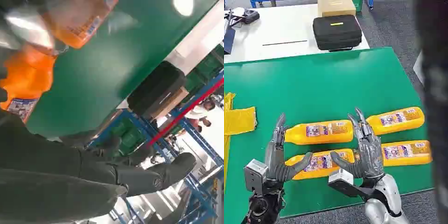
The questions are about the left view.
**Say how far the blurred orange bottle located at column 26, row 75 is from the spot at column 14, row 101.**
~2.2 inches

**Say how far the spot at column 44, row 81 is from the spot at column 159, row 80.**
~22.6 inches

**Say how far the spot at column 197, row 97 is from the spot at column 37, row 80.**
~96.4 inches

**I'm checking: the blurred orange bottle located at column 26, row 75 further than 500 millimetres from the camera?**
No

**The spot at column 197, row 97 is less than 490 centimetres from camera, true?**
Yes

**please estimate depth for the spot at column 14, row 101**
~14.4 inches

